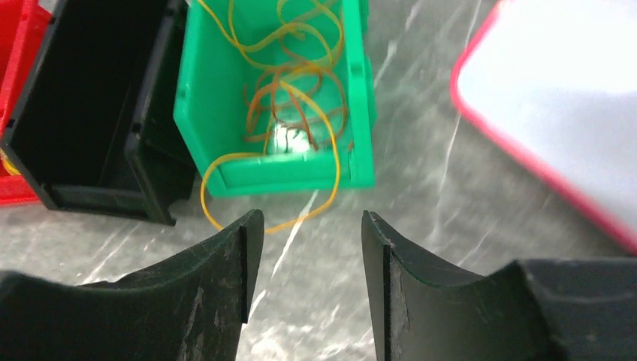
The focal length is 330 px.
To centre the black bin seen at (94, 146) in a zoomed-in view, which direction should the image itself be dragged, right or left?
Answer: right
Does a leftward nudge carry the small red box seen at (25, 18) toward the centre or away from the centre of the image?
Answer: away from the centre
